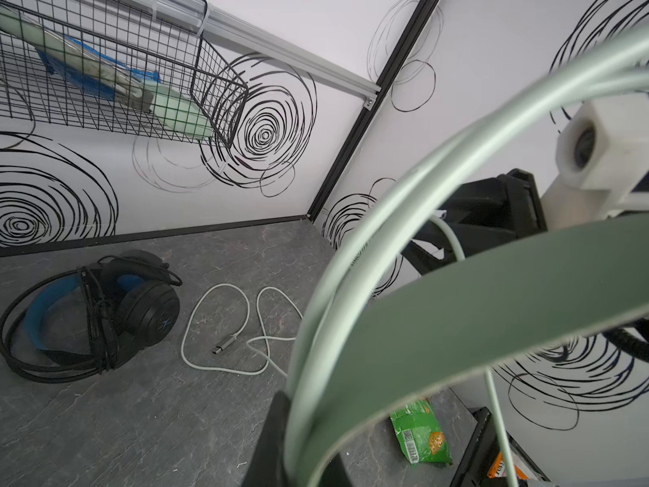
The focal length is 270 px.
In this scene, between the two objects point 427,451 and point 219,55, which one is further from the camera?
point 427,451

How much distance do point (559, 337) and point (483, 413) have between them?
0.82m

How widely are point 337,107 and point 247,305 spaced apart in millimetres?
544

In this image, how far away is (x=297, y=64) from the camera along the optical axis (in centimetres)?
55.7

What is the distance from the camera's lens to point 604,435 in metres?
0.60

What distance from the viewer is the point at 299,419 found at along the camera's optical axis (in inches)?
2.62

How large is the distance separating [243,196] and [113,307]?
43.6 cm

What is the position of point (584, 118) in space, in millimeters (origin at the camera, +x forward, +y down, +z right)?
(155, -60, 132)

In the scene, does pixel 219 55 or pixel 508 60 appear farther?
pixel 508 60

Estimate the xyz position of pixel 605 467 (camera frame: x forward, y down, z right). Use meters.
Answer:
(0.606, 0.424, 0.566)

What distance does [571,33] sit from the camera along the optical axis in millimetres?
564

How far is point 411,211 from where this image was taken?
2.67 inches

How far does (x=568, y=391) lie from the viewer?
62.8 centimetres

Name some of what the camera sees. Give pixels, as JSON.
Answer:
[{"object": "pale cable", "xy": [226, 342]}, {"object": "black headset", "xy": [91, 325]}]

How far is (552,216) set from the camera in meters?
0.19

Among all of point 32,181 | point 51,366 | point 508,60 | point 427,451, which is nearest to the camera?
point 51,366

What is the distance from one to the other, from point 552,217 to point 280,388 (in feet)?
1.52

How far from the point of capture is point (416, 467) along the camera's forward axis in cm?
52.7
